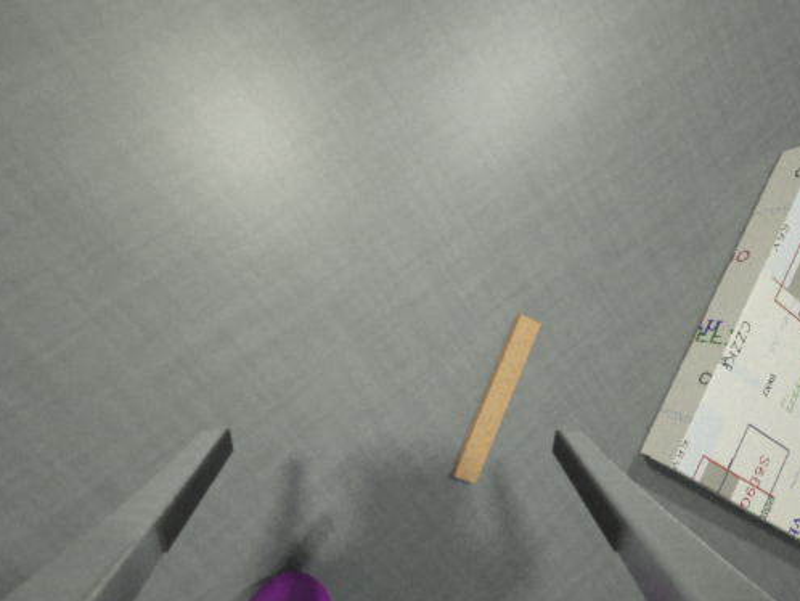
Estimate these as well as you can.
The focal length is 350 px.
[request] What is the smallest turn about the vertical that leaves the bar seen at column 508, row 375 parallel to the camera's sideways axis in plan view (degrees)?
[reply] 66
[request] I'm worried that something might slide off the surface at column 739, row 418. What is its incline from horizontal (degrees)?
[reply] 0
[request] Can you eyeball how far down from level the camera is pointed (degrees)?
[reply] 76
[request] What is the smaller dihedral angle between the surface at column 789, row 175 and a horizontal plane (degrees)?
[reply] 90
